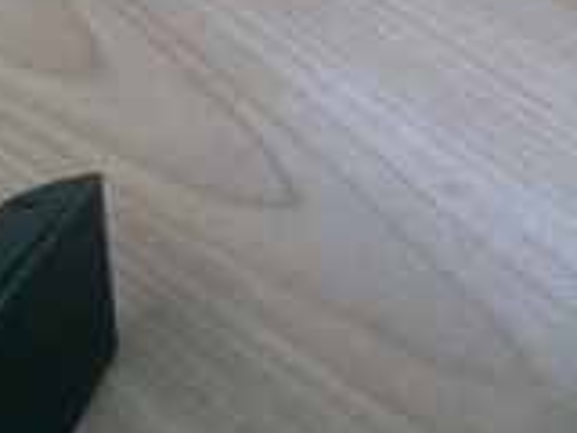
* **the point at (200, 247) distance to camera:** 4.4 in
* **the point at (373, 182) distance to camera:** 4.5 in
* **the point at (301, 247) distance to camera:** 4.3 in
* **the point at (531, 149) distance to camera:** 4.5 in
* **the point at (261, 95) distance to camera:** 4.8 in
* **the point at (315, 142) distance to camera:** 4.6 in
